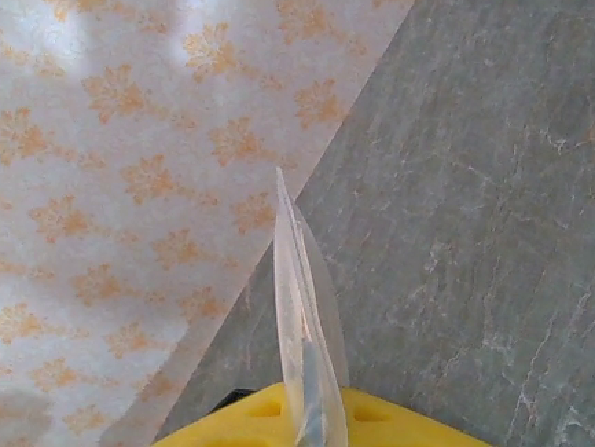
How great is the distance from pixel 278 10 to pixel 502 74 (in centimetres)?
21.2

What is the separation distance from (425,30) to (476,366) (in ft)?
1.02

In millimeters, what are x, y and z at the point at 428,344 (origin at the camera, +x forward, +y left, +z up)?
(403, -99, -91)

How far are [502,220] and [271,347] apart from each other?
29.6 centimetres

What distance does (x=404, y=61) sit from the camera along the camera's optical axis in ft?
1.68

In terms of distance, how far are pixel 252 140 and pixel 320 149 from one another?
0.258 ft

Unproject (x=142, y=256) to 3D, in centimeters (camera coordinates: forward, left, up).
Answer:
(59.7, 16.9, -3.6)

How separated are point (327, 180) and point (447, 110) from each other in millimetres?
161

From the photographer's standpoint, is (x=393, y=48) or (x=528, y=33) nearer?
(x=528, y=33)

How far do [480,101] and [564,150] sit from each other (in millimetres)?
93

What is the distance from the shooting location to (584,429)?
0.29 m

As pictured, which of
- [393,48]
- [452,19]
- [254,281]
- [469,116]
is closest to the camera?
[469,116]

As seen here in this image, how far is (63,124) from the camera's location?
49.0 cm

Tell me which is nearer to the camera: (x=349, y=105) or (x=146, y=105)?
(x=146, y=105)

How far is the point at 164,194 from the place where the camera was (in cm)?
56.2

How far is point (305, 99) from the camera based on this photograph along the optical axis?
550mm

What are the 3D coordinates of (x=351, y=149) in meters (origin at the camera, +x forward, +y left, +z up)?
(0.549, -0.055, 0.076)

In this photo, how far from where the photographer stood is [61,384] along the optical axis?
2.177 ft

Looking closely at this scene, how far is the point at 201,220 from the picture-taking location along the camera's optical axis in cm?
59.4

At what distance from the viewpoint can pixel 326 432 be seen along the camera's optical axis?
0.07 metres

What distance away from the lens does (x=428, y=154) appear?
0.45 m

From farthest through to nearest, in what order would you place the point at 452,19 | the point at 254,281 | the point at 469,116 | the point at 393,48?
the point at 254,281
the point at 393,48
the point at 452,19
the point at 469,116

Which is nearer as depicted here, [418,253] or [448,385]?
[448,385]
